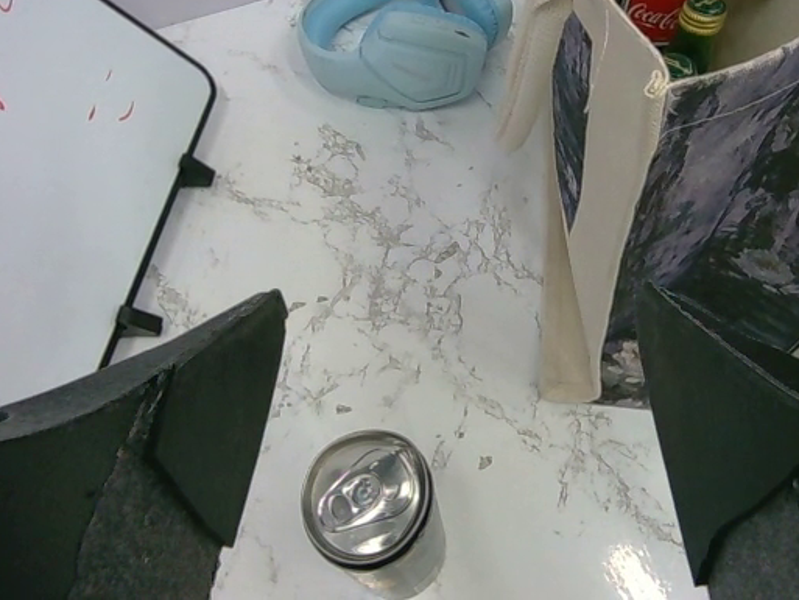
Operator: Based on this wrist cam shot, is the silver can at pixel (366,499) left of where the TCP is now?
Robot: Yes
Operator: How far off is the silver can at pixel (366,499) from whoever took this picture in m? Reply in plain English.
Robot: The silver can at pixel (366,499) sits about 0.257 m away.
